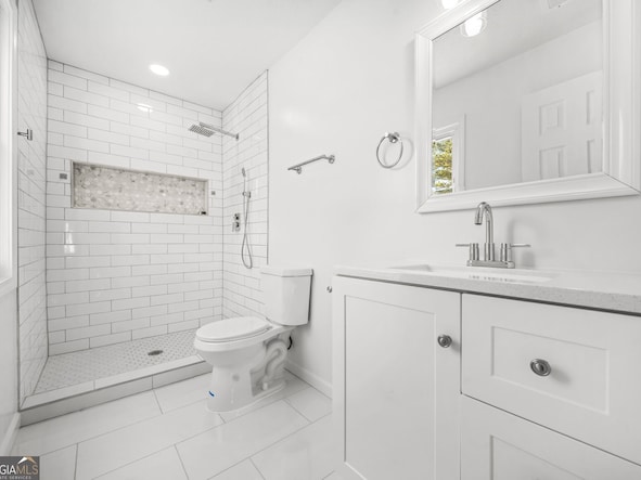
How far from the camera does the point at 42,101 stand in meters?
2.14

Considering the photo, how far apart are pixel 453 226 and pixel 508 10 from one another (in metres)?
0.86

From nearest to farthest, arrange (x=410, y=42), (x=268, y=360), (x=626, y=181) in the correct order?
(x=626, y=181) → (x=410, y=42) → (x=268, y=360)

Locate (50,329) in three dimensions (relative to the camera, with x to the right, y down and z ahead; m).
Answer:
(-2.22, 0.74, 2.31)

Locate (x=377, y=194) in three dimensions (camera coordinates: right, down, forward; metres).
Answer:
(0.31, -0.25, 1.56)

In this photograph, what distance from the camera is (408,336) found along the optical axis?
0.88 meters

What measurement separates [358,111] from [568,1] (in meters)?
0.93

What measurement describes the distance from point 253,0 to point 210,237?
2143 millimetres

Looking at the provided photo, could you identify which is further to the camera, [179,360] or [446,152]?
[179,360]

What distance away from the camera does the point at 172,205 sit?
2.92 m

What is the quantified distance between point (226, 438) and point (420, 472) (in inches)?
40.9

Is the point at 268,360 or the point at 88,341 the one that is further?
the point at 88,341

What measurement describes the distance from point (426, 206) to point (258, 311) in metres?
1.79

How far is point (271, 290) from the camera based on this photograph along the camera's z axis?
6.46 feet

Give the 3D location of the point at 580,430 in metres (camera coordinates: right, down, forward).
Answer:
(0.51, 0.38, 0.57)

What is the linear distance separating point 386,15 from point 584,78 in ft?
3.32

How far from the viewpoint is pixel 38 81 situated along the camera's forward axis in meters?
1.99

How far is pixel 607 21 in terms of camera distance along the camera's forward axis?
0.89 meters

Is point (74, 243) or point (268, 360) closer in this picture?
point (268, 360)

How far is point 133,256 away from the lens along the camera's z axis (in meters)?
2.68

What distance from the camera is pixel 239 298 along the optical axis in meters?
2.87

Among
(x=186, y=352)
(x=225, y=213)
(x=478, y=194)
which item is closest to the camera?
(x=478, y=194)

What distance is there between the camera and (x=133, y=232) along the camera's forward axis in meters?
2.68
